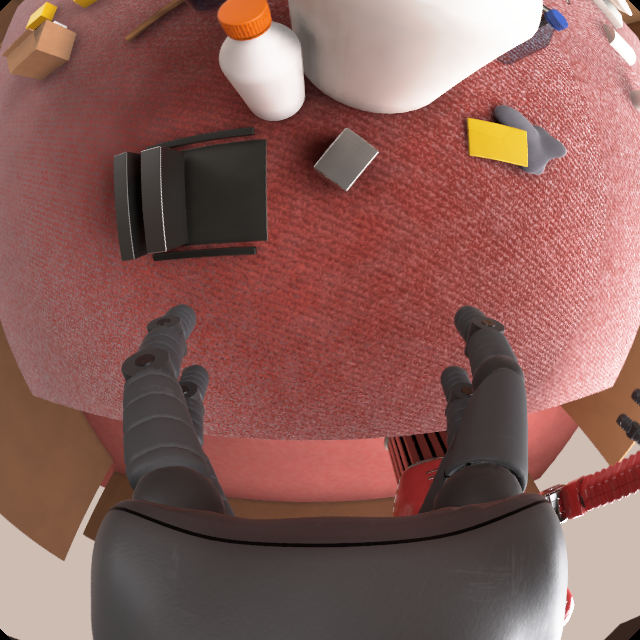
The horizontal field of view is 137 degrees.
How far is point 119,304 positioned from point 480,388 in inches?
18.14

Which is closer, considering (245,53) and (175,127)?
(245,53)

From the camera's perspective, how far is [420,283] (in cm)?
34.3

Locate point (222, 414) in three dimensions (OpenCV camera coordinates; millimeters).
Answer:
(-174, 168, 436)

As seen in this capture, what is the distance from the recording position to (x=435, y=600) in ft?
0.05

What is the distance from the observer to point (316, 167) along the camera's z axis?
0.822 feet

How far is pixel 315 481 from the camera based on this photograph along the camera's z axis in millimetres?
1726

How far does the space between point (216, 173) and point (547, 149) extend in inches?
18.20

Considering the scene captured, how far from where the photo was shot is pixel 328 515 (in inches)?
69.19

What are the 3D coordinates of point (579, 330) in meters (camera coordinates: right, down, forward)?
(0.563, 0.023, 0.387)

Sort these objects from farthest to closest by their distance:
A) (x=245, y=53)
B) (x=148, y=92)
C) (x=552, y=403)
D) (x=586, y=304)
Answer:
(x=552, y=403) → (x=586, y=304) → (x=148, y=92) → (x=245, y=53)

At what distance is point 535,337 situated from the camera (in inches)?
15.28

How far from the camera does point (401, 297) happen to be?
0.35 metres

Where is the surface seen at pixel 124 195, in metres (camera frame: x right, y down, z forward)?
(-0.220, -0.140, 0.223)

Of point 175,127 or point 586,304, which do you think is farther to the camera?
point 586,304

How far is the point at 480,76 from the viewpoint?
0.698 feet

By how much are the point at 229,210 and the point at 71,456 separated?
2.35 m

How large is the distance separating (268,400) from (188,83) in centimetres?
48.8

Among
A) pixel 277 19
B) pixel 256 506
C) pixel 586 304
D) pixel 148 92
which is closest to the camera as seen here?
pixel 277 19

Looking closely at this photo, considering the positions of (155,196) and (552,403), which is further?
(552,403)

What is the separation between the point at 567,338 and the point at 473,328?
543 millimetres

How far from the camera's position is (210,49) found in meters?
0.20

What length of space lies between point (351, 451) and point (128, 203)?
5.627 ft
